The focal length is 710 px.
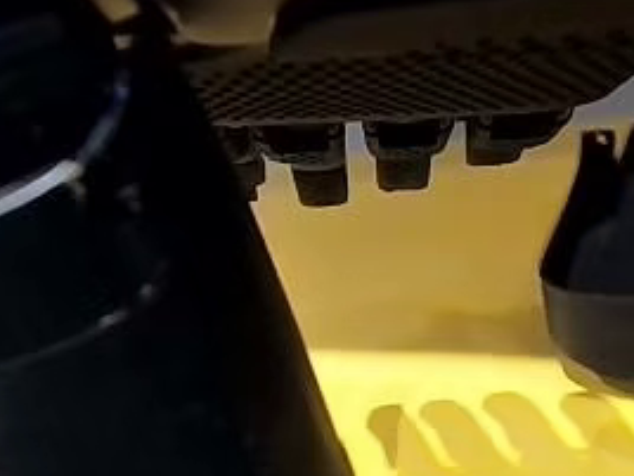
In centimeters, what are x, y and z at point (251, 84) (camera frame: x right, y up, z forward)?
(-0.7, 1.6, 8.1)

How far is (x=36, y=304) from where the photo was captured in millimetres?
58

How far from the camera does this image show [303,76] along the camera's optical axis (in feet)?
0.263

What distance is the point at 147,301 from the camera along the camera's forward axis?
6.1 centimetres

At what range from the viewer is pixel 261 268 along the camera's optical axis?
70mm

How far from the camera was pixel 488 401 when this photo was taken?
0.775 feet

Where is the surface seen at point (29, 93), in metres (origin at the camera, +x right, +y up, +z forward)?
(-0.022, 0.011, 0.059)

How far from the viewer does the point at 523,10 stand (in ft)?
0.218

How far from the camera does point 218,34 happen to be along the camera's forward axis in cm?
6.5

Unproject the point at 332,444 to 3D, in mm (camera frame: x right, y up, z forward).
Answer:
(2, -22, 75)

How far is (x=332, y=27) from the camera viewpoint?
0.215ft

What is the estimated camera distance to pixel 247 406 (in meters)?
0.065
